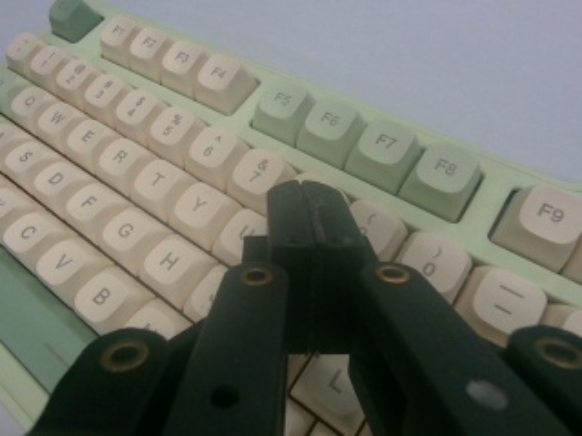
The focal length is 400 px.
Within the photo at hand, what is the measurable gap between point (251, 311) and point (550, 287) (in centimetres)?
8.1

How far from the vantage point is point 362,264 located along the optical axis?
0.251 ft

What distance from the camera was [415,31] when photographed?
0.680ft

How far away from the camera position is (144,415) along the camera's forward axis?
47mm

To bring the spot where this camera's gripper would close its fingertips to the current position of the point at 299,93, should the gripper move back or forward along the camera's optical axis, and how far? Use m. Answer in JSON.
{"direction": "forward", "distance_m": 0.019}

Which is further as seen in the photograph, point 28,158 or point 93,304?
point 28,158

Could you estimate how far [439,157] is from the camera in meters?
0.114

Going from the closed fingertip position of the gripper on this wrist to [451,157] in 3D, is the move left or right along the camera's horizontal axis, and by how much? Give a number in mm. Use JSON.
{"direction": "right", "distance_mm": 42}

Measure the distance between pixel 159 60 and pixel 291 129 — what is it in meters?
0.066

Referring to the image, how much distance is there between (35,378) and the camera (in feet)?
0.349

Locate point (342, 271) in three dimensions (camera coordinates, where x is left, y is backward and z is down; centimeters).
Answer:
(-1.0, -7.6, 1.0)

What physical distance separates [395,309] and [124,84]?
0.135m

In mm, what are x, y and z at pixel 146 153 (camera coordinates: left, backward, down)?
(50, -134, -22)

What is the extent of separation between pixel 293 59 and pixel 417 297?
0.555 feet

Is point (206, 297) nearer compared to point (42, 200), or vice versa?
point (206, 297)

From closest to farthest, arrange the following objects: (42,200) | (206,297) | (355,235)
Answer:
(355,235), (206,297), (42,200)

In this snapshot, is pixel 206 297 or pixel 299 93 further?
pixel 299 93

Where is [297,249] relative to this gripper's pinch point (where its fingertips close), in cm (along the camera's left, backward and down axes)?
(0.2, 3.7, 0.0)

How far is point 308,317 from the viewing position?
7.7cm

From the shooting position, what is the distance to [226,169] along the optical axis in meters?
0.125

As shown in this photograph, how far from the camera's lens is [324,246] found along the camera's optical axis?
2.98 inches

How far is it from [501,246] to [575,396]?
0.064 m

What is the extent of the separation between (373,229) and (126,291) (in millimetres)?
71

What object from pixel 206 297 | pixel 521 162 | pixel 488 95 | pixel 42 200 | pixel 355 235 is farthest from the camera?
pixel 488 95

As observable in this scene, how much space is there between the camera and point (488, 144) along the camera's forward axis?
166 mm

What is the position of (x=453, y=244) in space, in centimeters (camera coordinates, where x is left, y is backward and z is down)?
(-4.2, -10.3, 0.7)

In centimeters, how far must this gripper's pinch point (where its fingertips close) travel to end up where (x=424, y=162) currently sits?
4.1
